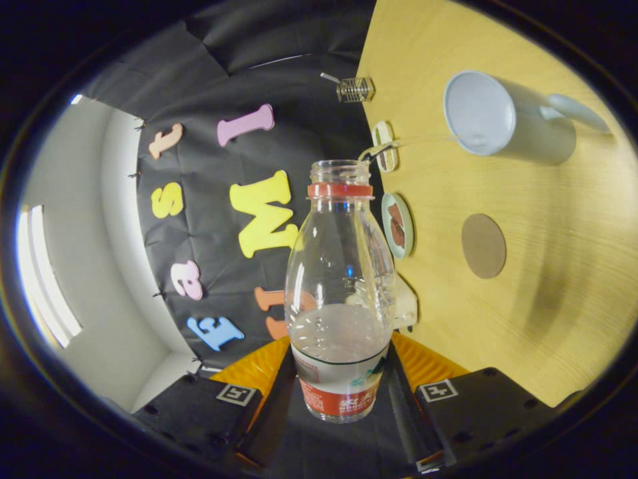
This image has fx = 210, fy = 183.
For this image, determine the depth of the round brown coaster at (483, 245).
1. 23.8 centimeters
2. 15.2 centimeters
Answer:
1
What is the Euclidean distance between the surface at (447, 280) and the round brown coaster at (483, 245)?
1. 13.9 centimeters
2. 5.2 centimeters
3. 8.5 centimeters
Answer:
1
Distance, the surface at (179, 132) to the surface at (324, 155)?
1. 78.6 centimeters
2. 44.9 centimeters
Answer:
1
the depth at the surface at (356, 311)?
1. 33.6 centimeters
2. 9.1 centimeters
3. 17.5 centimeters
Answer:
2
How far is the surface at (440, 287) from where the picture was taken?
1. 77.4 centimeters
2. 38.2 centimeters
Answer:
2
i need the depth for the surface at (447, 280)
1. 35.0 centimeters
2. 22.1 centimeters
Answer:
1
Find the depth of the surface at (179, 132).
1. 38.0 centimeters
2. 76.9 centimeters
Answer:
2
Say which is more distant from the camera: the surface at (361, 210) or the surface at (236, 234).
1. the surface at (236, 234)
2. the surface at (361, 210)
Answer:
1
